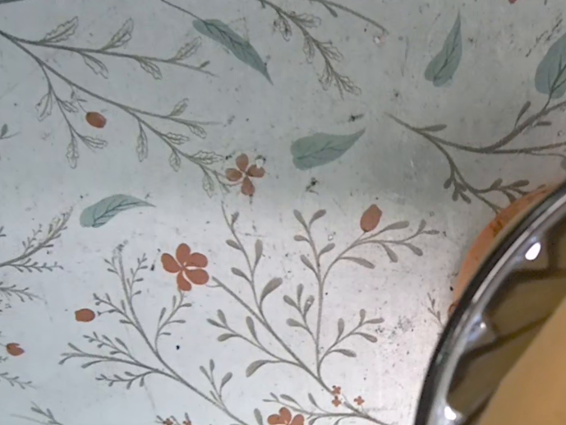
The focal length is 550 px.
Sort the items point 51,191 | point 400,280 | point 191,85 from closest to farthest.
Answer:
point 400,280 → point 191,85 → point 51,191

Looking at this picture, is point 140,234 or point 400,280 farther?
point 140,234

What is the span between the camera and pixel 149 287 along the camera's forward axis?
26.9 centimetres

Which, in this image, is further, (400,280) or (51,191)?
(51,191)

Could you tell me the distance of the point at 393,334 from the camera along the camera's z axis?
237 millimetres

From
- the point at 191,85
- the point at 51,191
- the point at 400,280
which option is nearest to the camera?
the point at 400,280

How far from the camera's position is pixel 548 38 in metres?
0.211

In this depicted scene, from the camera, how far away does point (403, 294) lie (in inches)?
9.24

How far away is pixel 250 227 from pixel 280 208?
15 millimetres

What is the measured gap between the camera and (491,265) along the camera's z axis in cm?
7.7

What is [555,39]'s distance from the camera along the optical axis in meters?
0.210

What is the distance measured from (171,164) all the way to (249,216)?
37mm

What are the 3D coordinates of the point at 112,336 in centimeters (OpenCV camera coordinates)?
(-7.1, 5.4, 27.6)

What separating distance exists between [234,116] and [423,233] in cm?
8.8

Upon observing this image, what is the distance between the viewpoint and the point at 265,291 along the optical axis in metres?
0.253

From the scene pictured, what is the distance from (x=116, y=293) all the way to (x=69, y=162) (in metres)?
0.053

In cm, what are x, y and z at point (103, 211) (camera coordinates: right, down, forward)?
(-7.0, 0.2, 27.2)

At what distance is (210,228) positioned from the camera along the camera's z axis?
25.9 centimetres

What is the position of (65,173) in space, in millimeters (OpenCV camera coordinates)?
(-84, -12, 276)

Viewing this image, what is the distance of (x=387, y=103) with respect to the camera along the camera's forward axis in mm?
232

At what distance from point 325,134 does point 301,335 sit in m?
0.081

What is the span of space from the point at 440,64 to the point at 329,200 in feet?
0.226
